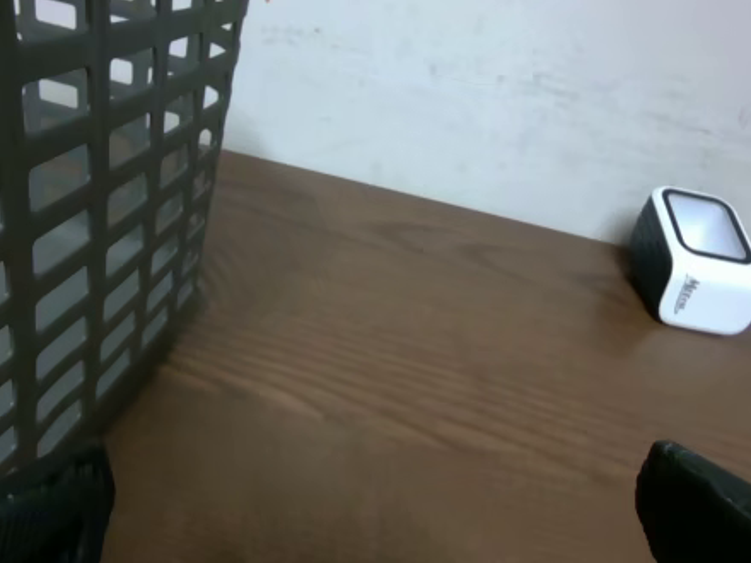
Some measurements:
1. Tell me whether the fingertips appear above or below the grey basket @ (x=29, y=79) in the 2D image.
below
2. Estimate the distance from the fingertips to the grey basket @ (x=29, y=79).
119mm
